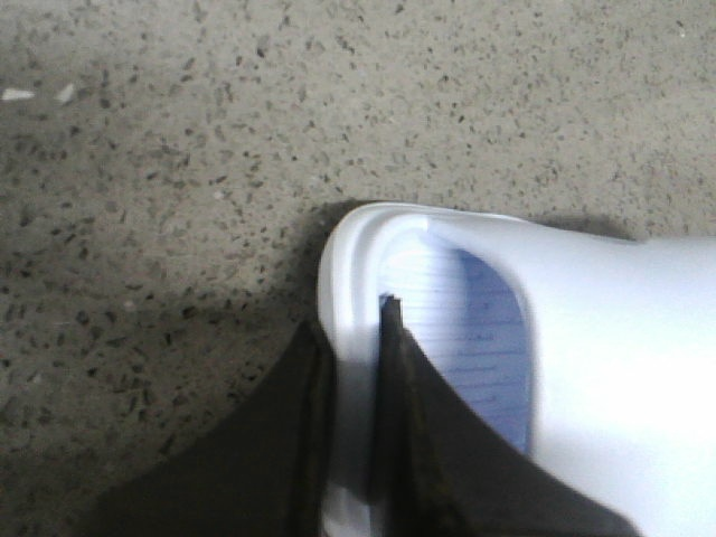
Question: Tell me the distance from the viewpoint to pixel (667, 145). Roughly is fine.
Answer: Maybe 22 centimeters.

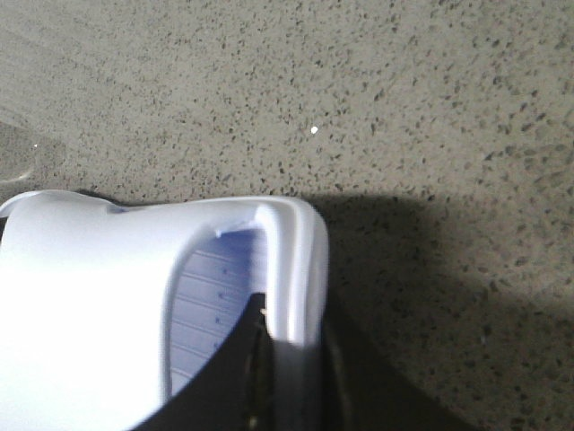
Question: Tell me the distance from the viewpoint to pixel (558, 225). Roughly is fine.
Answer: Maybe 13 centimeters.

